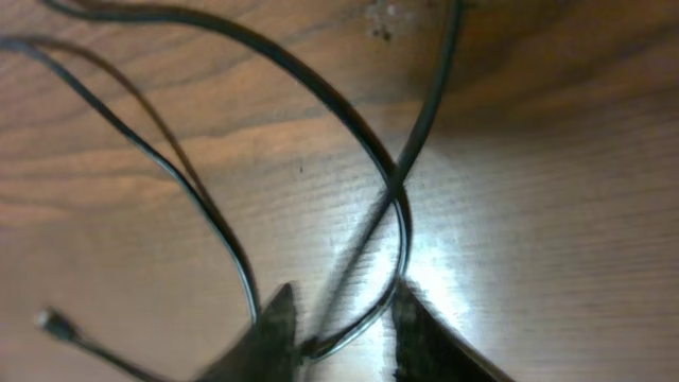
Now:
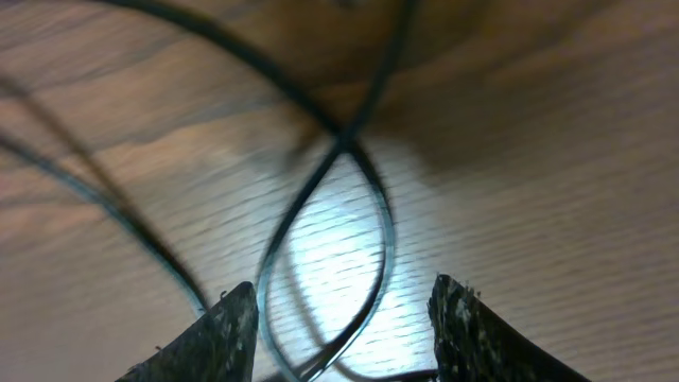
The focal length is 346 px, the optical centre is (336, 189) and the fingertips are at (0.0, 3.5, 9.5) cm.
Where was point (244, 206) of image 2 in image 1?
[287, 198]
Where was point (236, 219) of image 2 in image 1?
[280, 207]
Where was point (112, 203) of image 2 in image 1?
[188, 181]
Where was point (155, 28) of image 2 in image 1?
[235, 47]
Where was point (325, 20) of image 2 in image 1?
[367, 49]
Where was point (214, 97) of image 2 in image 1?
[273, 105]
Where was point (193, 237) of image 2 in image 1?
[245, 217]
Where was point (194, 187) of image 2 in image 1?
[249, 177]
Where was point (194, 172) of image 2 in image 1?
[250, 165]
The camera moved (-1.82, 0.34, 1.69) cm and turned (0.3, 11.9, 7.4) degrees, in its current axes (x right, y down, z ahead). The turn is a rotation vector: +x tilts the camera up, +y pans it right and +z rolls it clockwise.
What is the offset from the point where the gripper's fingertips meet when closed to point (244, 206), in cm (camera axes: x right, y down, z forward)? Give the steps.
Match in image 1: (287, 198)
Lens distortion: small
Corrected for the turn = (287, 198) rotated by (-0.3, -11.9, -7.4) degrees = (212, 212)
Parallax in x = 212 - 244 = -32 px
Pixels from centre = 212 - 336 = -124 px
Depth = (focal length · move right - pixels from centre · move ahead) / parallax = (346 · (-1.82) - (-124) · 1.69) / (-32) = (-629.72 - (-209.56)) / (-32) = -420.16 / (-32) = 13.1 cm
Right of the camera = (x - centre x) · depth / focal length = (244 - 336) · 13.1 / 346 = -3.5 cm
Down from the camera = (y - centre y) · depth / focal length = (206 - 189) · 13.1 / 346 = 0.6 cm
From the fingertips = (right, down, depth) - fingertips = (-3.5, 0.6, 13.1) - (0.0, 3.5, 9.5) = (-3.5, -2.9, 3.6) cm
Is that point where the fingertips would close? no
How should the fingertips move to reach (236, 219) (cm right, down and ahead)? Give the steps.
Match in image 1: (280, 207)
Lens distortion: small
Corrected for the turn = (280, 207) rotated by (-0.3, -11.9, -7.4) degrees = (206, 222)
Parallax in x = 206 - 236 = -30 px
Pixels from centre = 206 - 336 = -130 px
Depth = (focal length · move right - pixels from centre · move ahead) / parallax = (346 · (-1.82) - (-130) · 1.69) / (-30) = (-629.72 - (-219.7)) / (-30) = -410.02 / (-30) = 13.7 cm
Right of the camera = (x - centre x) · depth / focal length = (236 - 336) · 13.7 / 346 = -4.0 cm
Down from the camera = (y - centre y) · depth / focal length = (219 - 189) · 13.7 / 346 = 1.2 cm
From the fingertips = (right, down, depth) - fingertips = (-4.0, 1.2, 13.7) - (0.0, 3.5, 9.5) = (-4.0, -2.3, 4.2) cm
Is that point where the fingertips would close? no
